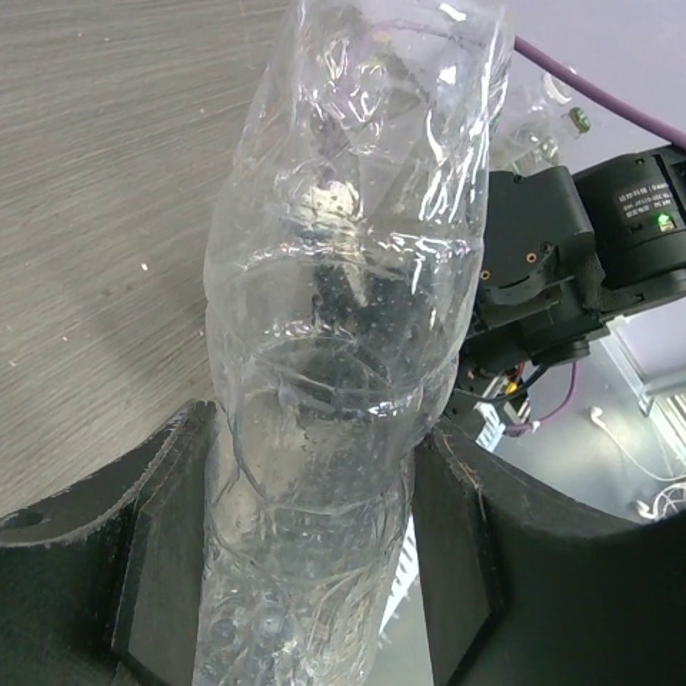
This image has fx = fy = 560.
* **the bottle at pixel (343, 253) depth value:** 112 millimeters
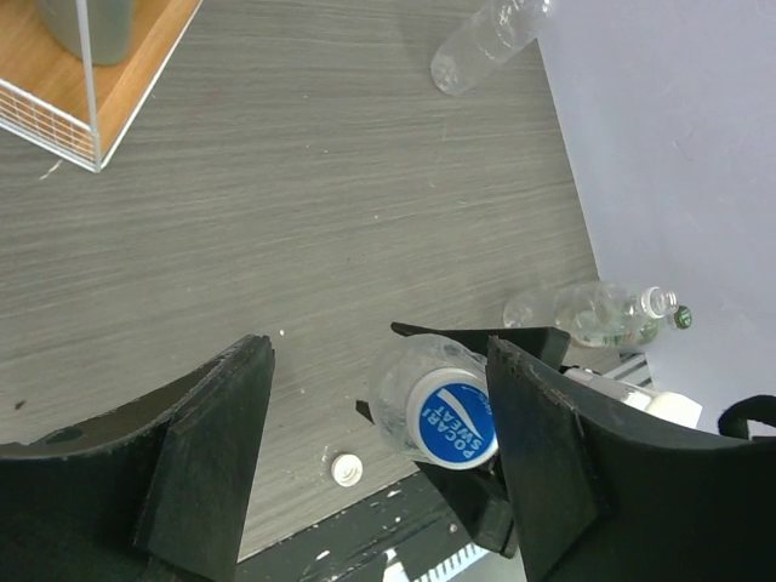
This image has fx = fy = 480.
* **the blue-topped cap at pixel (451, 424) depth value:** 148 millimeters
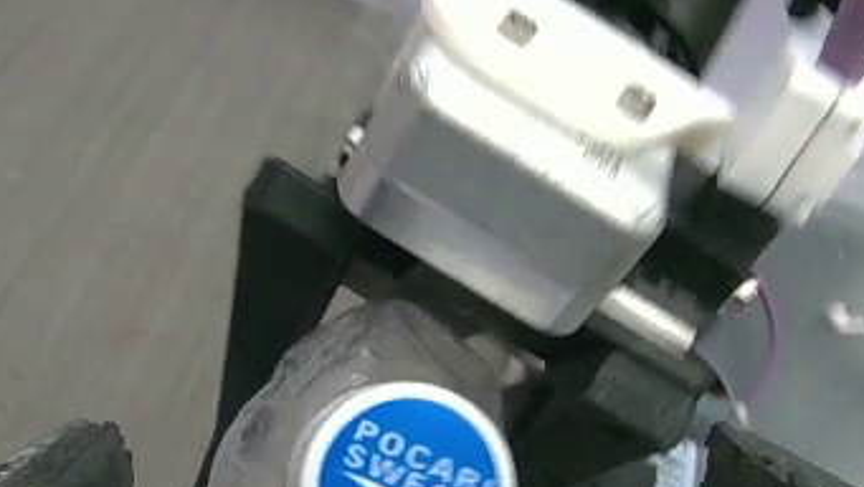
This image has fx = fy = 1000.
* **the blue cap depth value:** 133 millimeters
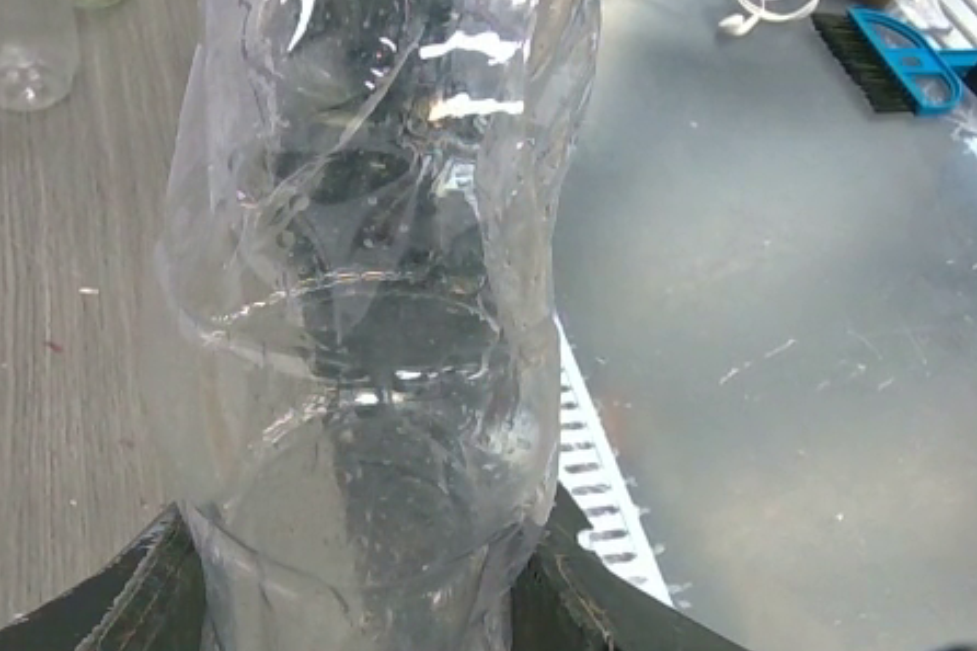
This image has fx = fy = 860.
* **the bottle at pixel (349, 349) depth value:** 112 millimeters
